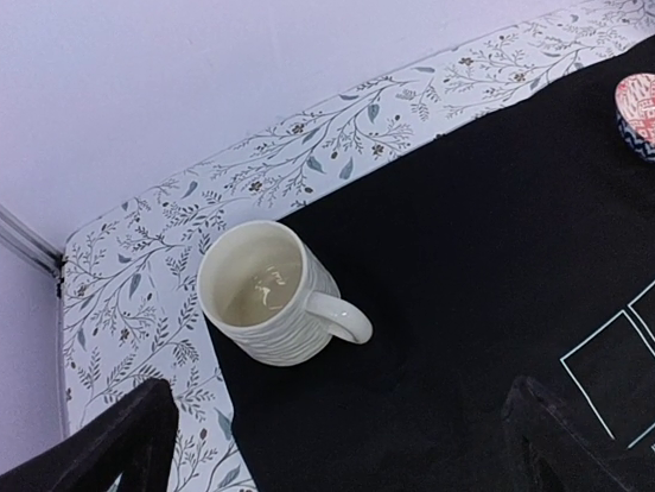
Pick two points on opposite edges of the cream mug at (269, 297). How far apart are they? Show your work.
Physical span ~ 12.0 cm
Edge pixels: (219, 237), (316, 352)
Apparent span = sqrt((316 - 219)**2 + (352 - 237)**2) = 150 px
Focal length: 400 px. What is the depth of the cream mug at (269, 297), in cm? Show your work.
Depth = focal length * physical span / apparent span = 400 * 12.0 / 150 = 32.0 cm
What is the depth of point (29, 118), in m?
0.36
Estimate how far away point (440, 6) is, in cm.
46.2
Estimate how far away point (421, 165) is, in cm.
40.9
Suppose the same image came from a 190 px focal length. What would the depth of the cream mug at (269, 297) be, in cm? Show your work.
Depth = focal length * physical span / apparent span = 190 * 12.0 / 150 = 15.2 cm
